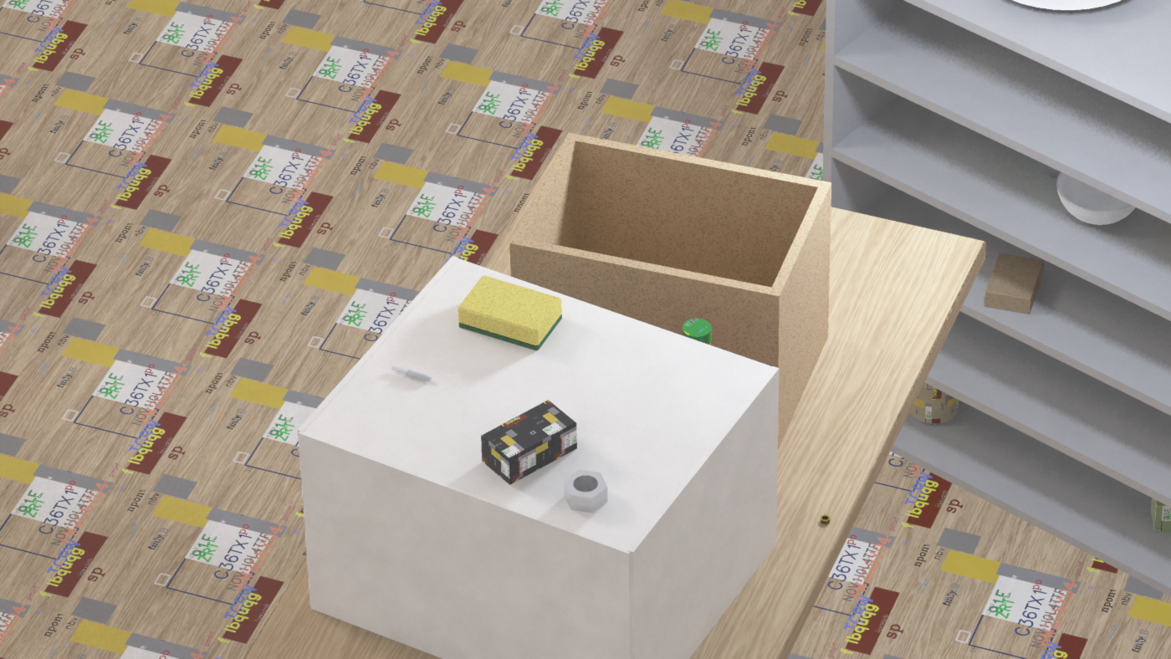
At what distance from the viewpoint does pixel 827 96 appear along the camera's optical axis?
6159 millimetres

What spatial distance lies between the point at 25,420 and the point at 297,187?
59.7 cm

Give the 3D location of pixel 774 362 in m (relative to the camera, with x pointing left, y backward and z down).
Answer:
(-0.201, -5.200, 0.035)

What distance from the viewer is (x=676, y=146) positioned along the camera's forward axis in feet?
22.808

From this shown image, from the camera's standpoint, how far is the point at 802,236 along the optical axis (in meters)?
5.214

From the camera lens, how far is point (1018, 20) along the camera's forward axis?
5.916m

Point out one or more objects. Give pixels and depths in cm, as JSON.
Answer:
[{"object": "nut", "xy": [584, 484], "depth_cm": 486.8}, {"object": "sponge", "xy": [510, 313], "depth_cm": 504.1}]

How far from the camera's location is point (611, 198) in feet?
17.656

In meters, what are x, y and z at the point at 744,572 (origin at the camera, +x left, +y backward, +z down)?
(-0.167, -5.109, 0.254)

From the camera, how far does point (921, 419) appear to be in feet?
21.209

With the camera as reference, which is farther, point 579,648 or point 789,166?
point 789,166

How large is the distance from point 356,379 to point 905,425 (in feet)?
5.264

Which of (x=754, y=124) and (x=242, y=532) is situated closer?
(x=242, y=532)

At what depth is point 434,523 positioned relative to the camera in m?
4.924

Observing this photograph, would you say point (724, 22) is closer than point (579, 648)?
No

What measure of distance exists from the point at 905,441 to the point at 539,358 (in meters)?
1.497

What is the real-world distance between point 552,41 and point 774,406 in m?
2.183

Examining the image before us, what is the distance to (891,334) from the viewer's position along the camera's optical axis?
542.8cm
